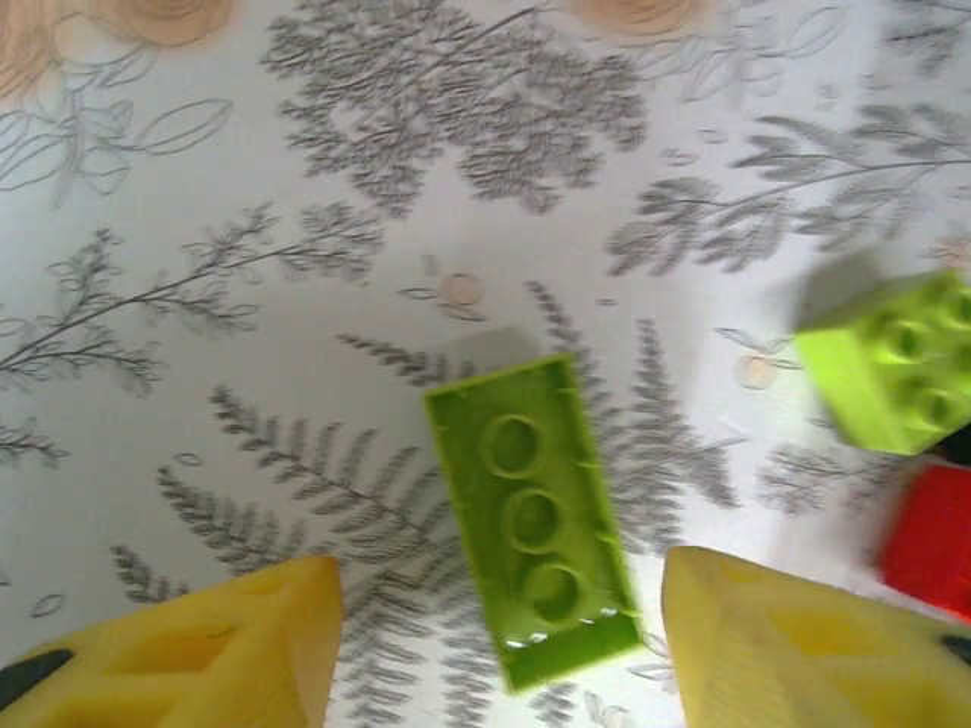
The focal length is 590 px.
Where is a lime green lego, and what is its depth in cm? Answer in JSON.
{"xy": [518, 451], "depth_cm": 12.2}
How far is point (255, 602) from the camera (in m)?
0.075
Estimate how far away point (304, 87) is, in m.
0.128
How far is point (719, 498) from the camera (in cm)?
14.0
